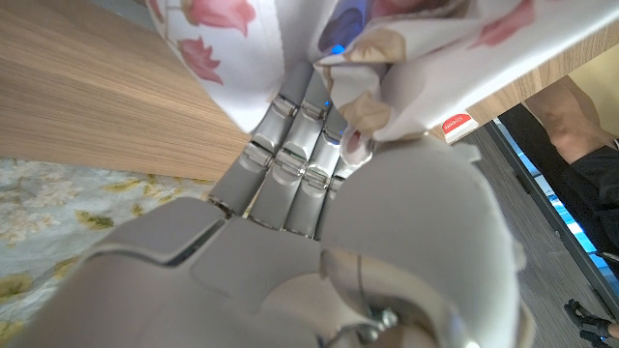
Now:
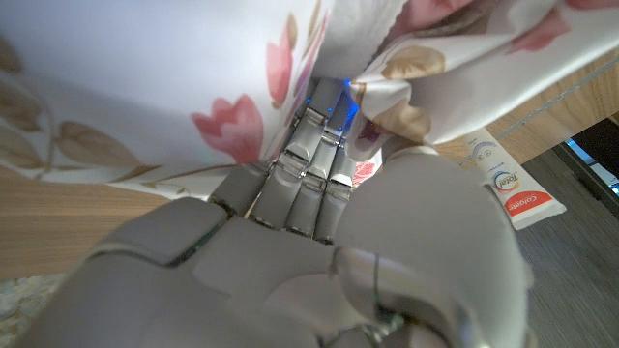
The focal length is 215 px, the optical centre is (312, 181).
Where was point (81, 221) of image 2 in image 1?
[73, 87]
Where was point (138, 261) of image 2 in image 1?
on the gripper
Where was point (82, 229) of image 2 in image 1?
[71, 99]
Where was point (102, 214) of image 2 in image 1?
[95, 82]
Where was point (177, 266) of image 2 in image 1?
on the gripper
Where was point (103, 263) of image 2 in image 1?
on the gripper
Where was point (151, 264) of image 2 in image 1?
on the gripper
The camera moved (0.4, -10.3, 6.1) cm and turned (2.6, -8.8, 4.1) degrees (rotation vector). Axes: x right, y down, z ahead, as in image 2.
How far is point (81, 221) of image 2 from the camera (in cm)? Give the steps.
Same point in image 1: (73, 87)
Lens distortion: small, but non-square pixels can throw off triangulation
Depth ~ 21.7 cm
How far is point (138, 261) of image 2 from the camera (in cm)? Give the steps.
Same point in image 1: it moves with the camera, so can't triangulate
Depth ~ 5.1 cm
